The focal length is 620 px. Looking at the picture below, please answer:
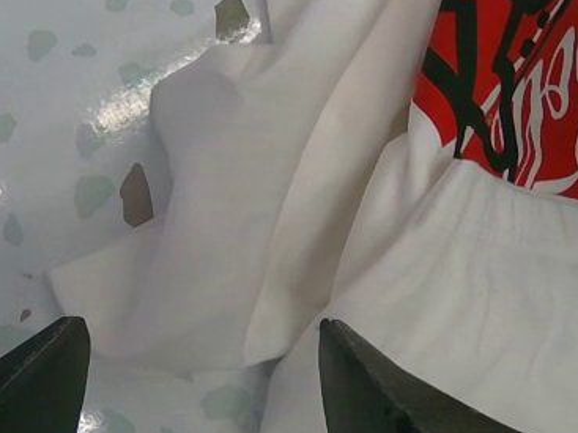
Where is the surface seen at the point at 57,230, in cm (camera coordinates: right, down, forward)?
(-8.7, 0.5, 22.3)

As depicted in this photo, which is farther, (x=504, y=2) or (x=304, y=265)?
(x=304, y=265)

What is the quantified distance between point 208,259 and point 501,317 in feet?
0.523

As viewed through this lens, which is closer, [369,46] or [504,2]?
[504,2]

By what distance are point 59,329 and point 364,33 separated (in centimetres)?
15.0

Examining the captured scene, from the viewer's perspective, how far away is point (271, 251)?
253 millimetres

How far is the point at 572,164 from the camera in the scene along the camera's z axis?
0.300 m

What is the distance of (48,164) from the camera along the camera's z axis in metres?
0.220

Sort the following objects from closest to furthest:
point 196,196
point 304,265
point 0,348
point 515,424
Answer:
1. point 196,196
2. point 0,348
3. point 304,265
4. point 515,424

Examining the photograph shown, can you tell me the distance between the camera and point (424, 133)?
22.1 centimetres

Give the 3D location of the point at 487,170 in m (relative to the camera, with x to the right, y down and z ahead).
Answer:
(0.081, -0.019, 0.259)

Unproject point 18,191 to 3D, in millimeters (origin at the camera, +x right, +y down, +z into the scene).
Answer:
(-99, -9, 217)

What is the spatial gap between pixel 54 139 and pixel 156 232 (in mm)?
52

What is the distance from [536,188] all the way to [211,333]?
0.571ft

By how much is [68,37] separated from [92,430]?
0.492ft

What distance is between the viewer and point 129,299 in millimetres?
234

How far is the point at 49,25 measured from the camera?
21.8cm

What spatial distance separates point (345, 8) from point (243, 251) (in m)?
0.091

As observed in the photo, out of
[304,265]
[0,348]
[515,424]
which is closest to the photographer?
[0,348]

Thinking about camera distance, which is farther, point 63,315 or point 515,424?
point 515,424

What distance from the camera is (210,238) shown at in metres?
0.199

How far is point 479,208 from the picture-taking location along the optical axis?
0.281 meters

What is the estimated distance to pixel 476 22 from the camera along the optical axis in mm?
226
